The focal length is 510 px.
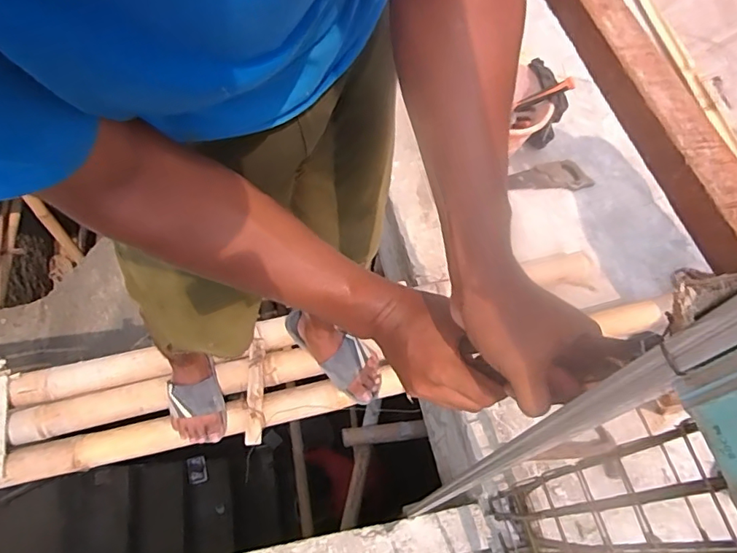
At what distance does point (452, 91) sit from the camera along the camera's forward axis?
0.362 metres

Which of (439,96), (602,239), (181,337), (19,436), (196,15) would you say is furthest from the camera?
(602,239)

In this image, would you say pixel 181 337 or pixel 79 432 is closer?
pixel 181 337

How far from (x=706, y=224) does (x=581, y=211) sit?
151.5 centimetres

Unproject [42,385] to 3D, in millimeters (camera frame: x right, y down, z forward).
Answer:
(-789, 264, 1200)

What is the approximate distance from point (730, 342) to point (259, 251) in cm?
31.4

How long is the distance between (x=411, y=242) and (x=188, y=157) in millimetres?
1194

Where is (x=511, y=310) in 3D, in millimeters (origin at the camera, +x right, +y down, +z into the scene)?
(98, 23, 358)

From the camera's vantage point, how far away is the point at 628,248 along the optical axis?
65.54 inches

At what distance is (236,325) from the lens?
77.2cm

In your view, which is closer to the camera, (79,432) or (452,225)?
(452,225)

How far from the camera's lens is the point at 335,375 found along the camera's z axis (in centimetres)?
122.7

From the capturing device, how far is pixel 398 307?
465 mm

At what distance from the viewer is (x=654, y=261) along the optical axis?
1.642 m

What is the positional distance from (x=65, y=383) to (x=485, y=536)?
1101 millimetres

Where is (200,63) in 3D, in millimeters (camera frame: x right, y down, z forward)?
(-105, -132, 314)

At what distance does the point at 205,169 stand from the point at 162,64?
0.116m

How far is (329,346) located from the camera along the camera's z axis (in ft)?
3.922

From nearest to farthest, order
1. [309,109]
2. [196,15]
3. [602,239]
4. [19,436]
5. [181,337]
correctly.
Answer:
[196,15] < [309,109] < [181,337] < [19,436] < [602,239]

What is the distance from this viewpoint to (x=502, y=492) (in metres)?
1.230

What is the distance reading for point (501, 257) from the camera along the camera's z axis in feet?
1.208

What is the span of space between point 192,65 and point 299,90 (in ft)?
0.692
